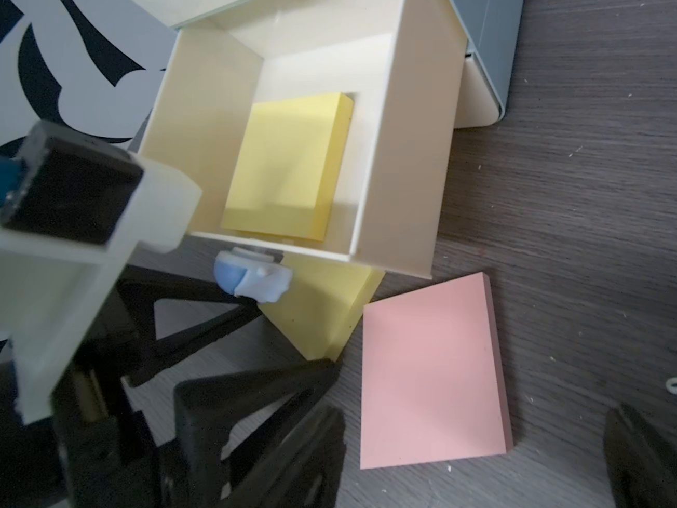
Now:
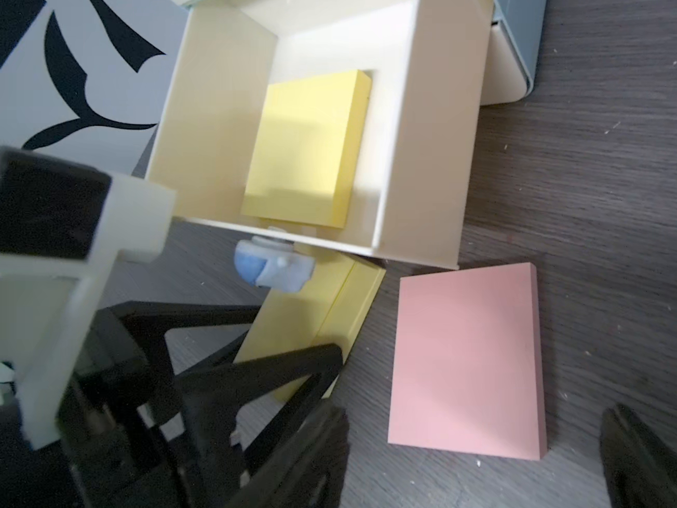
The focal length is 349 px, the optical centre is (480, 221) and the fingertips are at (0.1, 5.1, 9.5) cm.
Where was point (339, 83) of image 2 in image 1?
[322, 104]
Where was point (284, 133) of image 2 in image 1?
[267, 149]
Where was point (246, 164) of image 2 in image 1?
[228, 179]
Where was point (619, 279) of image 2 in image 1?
[580, 289]
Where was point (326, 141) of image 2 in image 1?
[308, 158]
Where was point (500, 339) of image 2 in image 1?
[470, 347]
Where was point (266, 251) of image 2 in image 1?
[246, 261]
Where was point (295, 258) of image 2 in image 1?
[274, 268]
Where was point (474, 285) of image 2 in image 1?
[447, 296]
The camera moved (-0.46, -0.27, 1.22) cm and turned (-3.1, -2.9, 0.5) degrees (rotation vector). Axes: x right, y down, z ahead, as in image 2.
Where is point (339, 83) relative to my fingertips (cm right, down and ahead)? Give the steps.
In image 1: (322, 104)
Lens distortion: small
With the camera's turn undone = (322, 104) rotated by (3.1, 2.9, -0.5) degrees = (339, 87)
Disparity in y = 87 - 83 = 4 px, too small to triangulate
Depth by eye ≈ 17.8 cm
Right of the camera ≈ -7.2 cm
Down from the camera ≈ -6.6 cm
From the fingertips = (right, down, depth) - fingertips = (-7.2, -6.6, 17.8) - (0.1, 5.1, 9.5) = (-7.3, -11.7, 8.3) cm
Between the fingers? no
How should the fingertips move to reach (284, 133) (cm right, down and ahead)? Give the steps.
In image 1: (267, 149)
Lens distortion: small
With the camera's turn undone = (267, 149) rotated by (3.1, 2.9, -0.5) degrees = (287, 133)
Disparity in x = 287 - 284 = 3 px, too small to triangulate
Depth by eye ≈ 19.2 cm
Right of the camera ≈ -10.8 cm
Down from the camera ≈ -4.5 cm
From the fingertips = (right, down, depth) - fingertips = (-10.8, -4.5, 19.2) - (0.1, 5.1, 9.5) = (-10.9, -9.6, 9.7) cm
Between the fingers? no
